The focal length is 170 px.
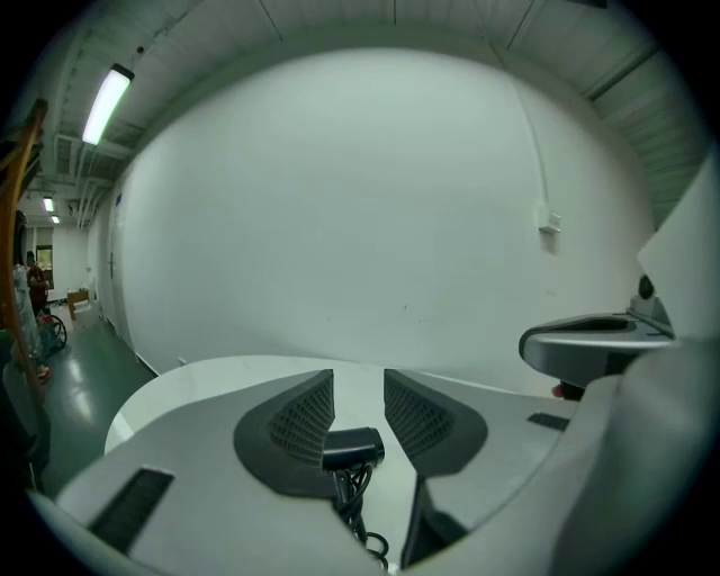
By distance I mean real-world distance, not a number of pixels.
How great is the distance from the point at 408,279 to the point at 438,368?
33.0 centimetres

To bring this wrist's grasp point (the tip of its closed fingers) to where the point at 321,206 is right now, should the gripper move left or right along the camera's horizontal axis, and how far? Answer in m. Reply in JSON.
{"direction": "left", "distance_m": 0.143}

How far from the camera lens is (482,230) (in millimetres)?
483

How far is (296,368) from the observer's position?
0.51 metres

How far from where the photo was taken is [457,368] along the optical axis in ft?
1.71

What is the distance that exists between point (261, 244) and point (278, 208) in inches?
5.92

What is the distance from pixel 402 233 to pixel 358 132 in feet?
1.40

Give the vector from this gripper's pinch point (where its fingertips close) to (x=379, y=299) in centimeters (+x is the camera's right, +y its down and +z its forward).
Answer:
(5.3, -1.4, 43.1)

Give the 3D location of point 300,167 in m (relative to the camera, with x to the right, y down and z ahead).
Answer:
(-0.222, -0.448, 0.535)

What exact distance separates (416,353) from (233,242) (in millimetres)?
836

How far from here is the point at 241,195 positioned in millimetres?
577

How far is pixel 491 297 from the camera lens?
491 millimetres

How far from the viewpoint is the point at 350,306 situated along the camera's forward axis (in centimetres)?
55.8

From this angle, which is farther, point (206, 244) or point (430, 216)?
point (206, 244)

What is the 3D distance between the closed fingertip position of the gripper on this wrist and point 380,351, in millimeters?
482

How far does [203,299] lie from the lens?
0.67 meters

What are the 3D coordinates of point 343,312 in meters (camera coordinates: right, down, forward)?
(-0.057, 0.083, 0.564)

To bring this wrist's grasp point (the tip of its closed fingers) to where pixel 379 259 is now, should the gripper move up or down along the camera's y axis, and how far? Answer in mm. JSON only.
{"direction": "up", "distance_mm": 143}

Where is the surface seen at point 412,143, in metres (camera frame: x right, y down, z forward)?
(0.181, -0.509, 0.480)

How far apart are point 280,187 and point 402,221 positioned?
0.47 metres

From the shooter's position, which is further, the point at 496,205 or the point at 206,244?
the point at 206,244

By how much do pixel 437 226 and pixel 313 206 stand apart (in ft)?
1.37

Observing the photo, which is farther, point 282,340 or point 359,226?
point 282,340

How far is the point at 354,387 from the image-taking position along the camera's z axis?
45.8 centimetres

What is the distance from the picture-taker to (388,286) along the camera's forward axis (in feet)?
1.75
